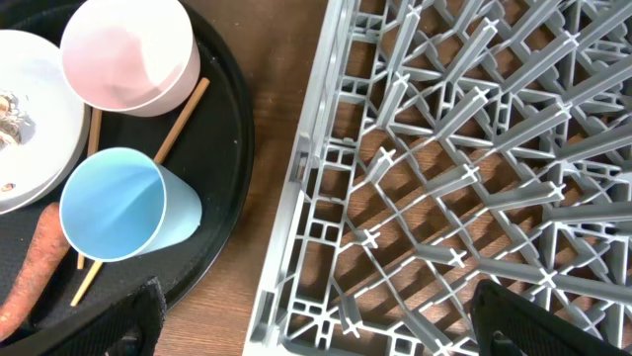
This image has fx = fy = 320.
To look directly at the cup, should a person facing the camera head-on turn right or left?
Right
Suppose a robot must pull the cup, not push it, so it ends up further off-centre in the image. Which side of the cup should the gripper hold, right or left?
Left
